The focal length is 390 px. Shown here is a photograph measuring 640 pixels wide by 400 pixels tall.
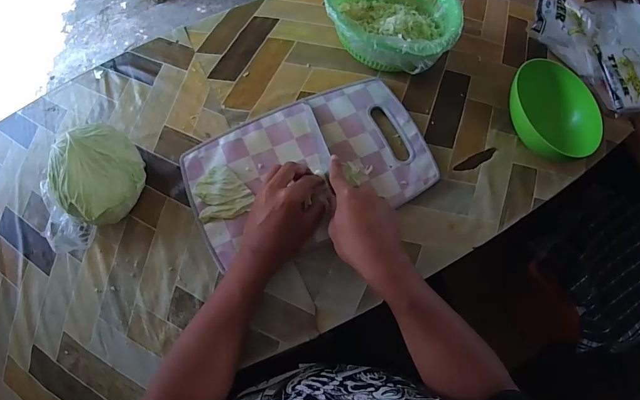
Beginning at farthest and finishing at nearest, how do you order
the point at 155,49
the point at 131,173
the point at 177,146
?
the point at 155,49, the point at 177,146, the point at 131,173

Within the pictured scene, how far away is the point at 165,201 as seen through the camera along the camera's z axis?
1.803ft

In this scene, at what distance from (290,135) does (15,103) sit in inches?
88.87

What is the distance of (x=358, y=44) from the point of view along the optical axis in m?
0.540

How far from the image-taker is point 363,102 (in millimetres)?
606

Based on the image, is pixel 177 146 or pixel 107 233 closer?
pixel 107 233

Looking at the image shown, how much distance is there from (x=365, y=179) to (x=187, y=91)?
0.333 meters

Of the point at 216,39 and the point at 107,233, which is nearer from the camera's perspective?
the point at 107,233

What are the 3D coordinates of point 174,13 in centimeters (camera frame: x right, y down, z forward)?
(-85.3, -110.5, 199.0)

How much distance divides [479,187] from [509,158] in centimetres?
9.1

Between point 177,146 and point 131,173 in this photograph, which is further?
point 177,146

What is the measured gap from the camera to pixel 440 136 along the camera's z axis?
61.1cm

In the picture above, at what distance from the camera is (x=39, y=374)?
0.438 m

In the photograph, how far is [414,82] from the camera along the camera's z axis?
2.107ft

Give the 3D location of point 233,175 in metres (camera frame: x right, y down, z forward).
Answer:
(-0.126, -0.035, 0.554)

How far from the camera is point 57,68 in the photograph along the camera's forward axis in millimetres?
1846

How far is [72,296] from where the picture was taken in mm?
491

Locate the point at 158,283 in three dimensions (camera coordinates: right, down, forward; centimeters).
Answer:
(-23.0, 12.3, 51.1)

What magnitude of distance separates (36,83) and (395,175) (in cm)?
229.7

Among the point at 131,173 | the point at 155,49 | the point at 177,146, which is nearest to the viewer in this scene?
the point at 131,173

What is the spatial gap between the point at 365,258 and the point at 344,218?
0.055 meters

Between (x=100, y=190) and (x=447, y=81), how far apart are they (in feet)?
1.961

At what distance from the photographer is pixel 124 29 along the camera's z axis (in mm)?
1923
